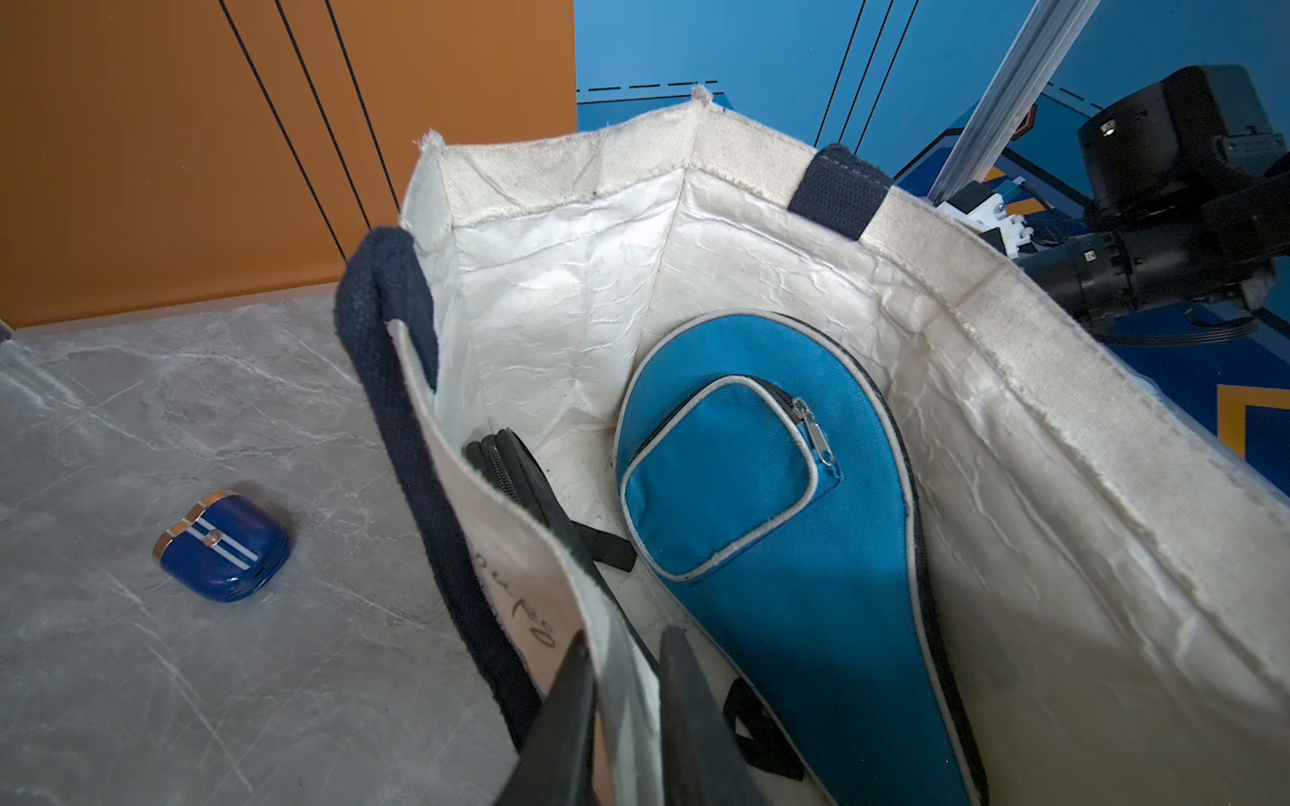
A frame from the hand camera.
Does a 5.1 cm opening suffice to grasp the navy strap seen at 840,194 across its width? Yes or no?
Yes
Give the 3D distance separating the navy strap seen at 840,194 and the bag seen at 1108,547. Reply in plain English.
It's about 16.1 cm.
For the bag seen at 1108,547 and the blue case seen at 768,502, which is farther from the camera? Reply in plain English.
I think the blue case.
